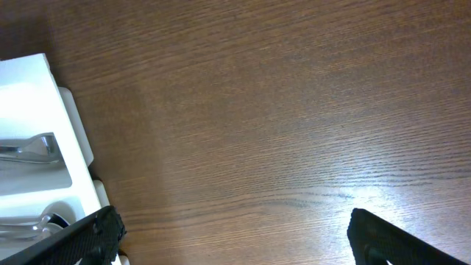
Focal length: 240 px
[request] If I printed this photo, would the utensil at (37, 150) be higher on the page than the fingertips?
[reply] yes
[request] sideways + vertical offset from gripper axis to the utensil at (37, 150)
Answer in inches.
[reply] 8.5 in to the left and 2.2 in down
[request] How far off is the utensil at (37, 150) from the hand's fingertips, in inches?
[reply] approx 10.6 in
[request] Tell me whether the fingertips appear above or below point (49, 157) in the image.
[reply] below
